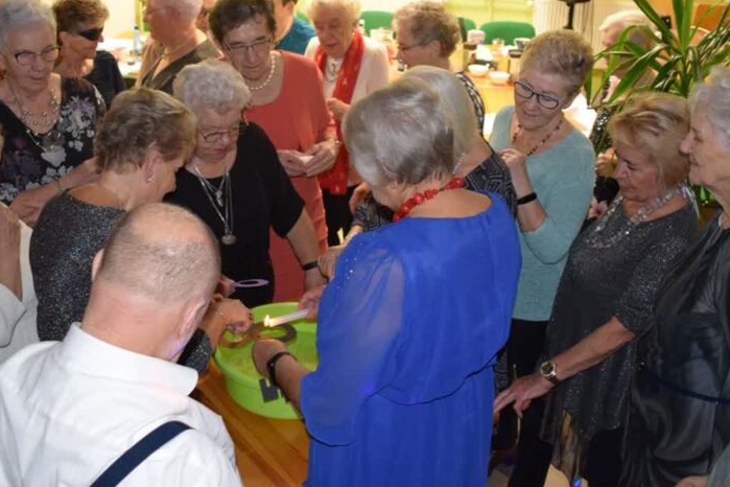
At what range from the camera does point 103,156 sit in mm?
2113

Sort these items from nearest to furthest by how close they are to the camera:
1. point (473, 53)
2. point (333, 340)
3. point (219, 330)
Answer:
1. point (333, 340)
2. point (219, 330)
3. point (473, 53)

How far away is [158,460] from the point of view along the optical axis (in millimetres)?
1310

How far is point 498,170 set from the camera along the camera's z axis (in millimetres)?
2481

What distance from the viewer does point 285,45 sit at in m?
4.76

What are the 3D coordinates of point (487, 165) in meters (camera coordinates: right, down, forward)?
(0.37, -0.24, 2.47)

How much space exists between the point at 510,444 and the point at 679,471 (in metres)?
1.13

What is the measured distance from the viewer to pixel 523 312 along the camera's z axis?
9.40 ft

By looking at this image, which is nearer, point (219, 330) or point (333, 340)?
point (333, 340)

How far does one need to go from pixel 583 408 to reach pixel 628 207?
668 millimetres

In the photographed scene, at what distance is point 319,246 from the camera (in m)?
3.30

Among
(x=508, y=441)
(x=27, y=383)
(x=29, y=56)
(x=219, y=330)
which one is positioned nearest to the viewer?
(x=27, y=383)

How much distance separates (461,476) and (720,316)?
74 cm

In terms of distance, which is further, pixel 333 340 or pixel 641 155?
pixel 641 155

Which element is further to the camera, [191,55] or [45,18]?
[191,55]

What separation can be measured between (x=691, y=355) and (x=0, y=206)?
1.89 m

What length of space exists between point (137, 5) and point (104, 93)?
531cm

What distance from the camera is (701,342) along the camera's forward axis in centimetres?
209

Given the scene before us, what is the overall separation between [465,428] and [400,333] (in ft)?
1.43

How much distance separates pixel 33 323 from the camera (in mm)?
2411

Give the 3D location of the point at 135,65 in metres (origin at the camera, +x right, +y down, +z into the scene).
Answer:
(-1.69, -1.31, 5.95)

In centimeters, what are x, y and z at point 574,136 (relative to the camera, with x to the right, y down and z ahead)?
(71, -36, 277)

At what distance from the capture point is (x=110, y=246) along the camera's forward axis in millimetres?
1435
